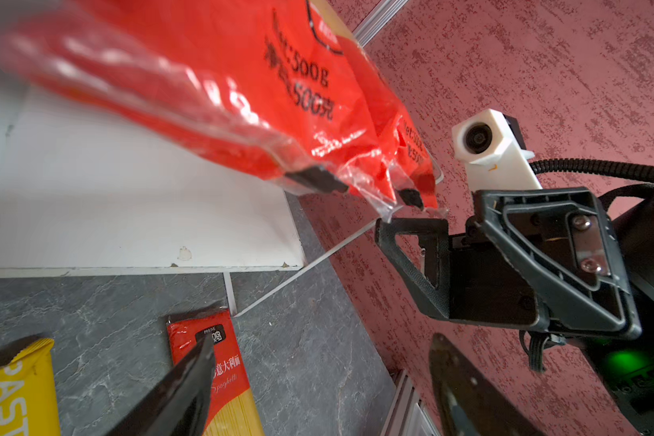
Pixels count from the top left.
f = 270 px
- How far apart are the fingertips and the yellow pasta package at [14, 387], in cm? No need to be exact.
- 29 cm
